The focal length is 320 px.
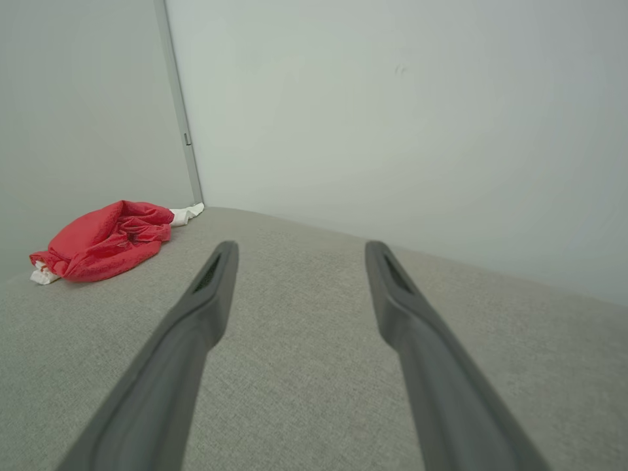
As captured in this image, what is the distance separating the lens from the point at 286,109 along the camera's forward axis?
73.5cm

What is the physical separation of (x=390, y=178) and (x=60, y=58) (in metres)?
0.773

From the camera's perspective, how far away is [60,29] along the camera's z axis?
2.104 ft

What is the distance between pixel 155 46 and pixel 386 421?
3.266 ft

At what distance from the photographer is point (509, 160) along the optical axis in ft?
1.708

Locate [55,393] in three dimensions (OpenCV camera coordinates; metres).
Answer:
(-0.226, 0.139, 0.259)

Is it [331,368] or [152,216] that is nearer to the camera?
[331,368]

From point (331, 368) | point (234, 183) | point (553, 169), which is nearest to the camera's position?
point (331, 368)

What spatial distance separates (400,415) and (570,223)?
0.458 m

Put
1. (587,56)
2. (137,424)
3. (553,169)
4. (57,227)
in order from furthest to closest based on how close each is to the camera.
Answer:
(57,227)
(553,169)
(587,56)
(137,424)

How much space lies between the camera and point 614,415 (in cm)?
22.6

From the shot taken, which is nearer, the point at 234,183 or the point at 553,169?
the point at 553,169

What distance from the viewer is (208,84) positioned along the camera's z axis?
848 millimetres

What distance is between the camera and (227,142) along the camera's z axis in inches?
34.96

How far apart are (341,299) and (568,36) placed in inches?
18.52

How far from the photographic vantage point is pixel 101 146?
2.526ft

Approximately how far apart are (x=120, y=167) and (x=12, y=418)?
0.722 m

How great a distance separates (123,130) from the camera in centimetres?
80.2

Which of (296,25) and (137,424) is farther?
(296,25)

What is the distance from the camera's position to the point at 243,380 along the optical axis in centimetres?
26.1

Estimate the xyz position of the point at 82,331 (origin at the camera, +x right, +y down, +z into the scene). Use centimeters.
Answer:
(-24.5, 10.3, 32.0)

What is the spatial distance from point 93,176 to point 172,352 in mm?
899

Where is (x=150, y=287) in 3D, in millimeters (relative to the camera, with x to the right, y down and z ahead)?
(-204, 65, 387)
